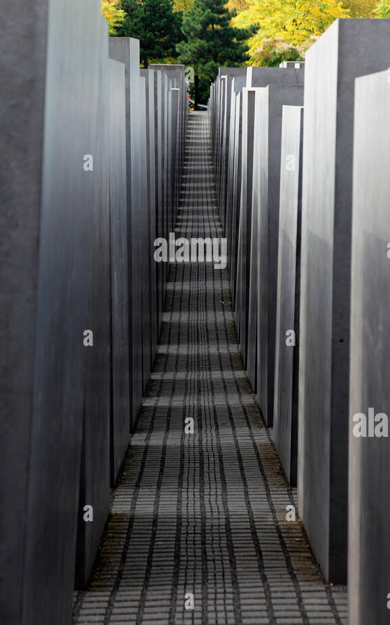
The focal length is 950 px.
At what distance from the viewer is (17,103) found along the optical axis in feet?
11.1

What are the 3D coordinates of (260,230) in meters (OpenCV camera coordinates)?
(0.72, -0.89, 10.35)

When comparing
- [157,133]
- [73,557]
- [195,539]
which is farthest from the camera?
[157,133]

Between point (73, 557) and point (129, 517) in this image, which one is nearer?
point (73, 557)

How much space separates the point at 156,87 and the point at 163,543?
10.3m

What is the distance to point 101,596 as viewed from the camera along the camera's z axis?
18.6 feet

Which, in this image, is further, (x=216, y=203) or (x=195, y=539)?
(x=216, y=203)

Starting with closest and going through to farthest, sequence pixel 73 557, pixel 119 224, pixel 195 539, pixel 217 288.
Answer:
pixel 73 557
pixel 195 539
pixel 119 224
pixel 217 288

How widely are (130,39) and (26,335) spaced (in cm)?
633

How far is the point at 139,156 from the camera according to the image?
10285mm

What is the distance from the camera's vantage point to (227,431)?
968 cm

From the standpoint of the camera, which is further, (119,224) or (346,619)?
(119,224)

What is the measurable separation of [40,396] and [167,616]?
2.28 m

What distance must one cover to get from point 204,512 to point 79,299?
2.92 m

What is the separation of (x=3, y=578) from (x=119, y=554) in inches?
116

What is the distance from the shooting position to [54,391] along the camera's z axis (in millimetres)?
4045

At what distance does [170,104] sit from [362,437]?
19490mm

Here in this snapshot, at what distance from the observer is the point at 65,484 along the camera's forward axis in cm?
448

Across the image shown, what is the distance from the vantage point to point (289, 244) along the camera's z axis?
8.09m

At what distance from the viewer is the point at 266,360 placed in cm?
992

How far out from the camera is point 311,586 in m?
5.84

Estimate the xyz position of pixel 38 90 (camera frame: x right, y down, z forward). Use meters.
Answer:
(-0.56, -0.80, 3.40)

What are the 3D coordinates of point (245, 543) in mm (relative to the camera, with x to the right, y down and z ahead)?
(350, 1583, 6602)
